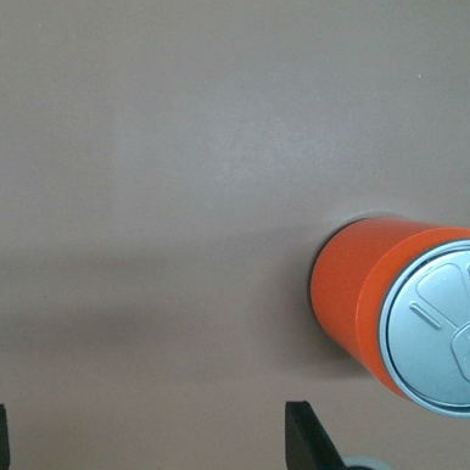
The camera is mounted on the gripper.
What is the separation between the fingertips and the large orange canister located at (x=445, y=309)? Around 36.8 cm.
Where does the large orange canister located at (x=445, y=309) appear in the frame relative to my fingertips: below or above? Above.
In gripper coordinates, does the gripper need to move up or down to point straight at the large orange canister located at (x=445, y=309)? Down.
